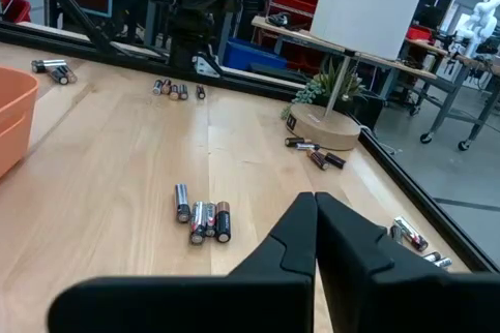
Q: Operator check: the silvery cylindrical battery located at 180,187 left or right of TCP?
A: Left.
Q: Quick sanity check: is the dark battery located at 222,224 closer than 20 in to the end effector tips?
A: Yes.
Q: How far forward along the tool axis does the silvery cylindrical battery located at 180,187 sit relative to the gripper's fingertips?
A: 21.8 cm.
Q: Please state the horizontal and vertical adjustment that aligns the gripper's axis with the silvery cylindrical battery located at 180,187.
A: Left: 11.6 cm; down: 10.6 cm.
